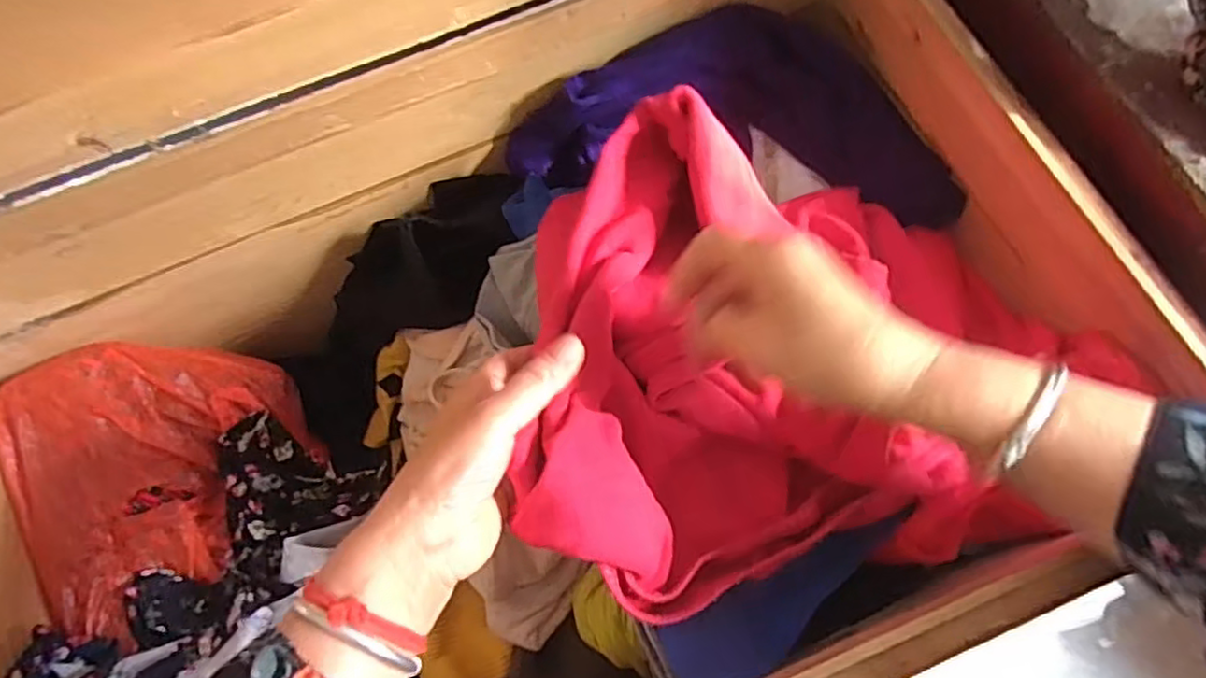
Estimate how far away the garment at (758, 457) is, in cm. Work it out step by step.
Opposite edges: (545, 212), (1053, 532)
Physical span ≈ 37.3 cm
Span in the image = √((1053 - 545)² + (532 - 212)²) = 600 px
Focal length ≈ 660 px
Depth = focal length · physical span / span in the image = 660 · 37.3 / 600 = 41.0 cm
